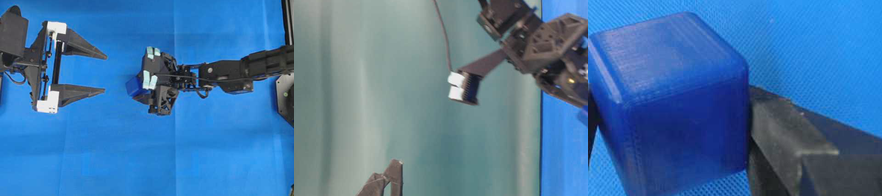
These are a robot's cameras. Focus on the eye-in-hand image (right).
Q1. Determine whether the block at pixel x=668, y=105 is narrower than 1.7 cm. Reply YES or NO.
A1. NO.

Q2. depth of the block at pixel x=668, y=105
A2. 11.7 cm.

